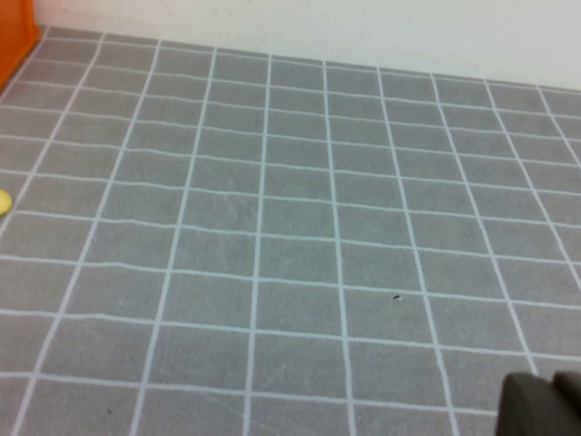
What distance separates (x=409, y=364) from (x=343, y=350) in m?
0.04

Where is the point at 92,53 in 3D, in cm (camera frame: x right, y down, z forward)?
(-17.9, -14.9, 60.2)

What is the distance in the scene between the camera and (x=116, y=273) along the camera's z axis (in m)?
0.39

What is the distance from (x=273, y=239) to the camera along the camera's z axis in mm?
429

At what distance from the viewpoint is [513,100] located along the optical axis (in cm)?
63.8

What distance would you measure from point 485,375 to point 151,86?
1.205 feet

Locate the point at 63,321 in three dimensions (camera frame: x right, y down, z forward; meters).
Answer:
(-0.123, 0.056, 0.353)

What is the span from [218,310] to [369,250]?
0.12m

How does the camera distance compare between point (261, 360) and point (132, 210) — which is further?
point (132, 210)

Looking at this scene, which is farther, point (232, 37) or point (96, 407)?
point (232, 37)

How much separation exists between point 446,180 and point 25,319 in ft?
1.05

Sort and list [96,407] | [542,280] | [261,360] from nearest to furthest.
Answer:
1. [96,407]
2. [261,360]
3. [542,280]

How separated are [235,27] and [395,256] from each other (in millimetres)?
320

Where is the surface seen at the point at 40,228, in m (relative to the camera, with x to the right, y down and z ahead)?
(-0.155, 0.006, 0.408)

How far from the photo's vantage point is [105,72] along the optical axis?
57.7cm

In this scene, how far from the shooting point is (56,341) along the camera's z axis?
341 millimetres

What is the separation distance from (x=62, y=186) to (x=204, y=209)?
0.10 m

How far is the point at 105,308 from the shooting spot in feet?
1.19

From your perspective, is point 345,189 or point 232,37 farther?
point 232,37

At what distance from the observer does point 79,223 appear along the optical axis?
0.42m

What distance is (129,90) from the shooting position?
560 millimetres

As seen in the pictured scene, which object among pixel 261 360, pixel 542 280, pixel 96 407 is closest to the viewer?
pixel 96 407

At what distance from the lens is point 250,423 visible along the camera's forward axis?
1.043ft
